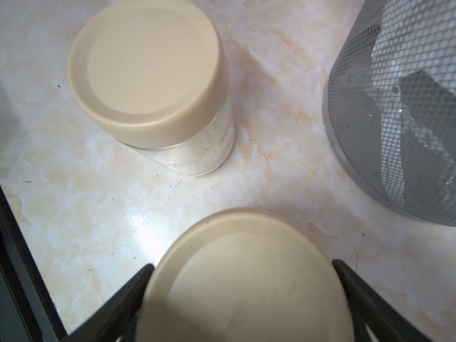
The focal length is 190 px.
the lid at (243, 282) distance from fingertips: 3cm
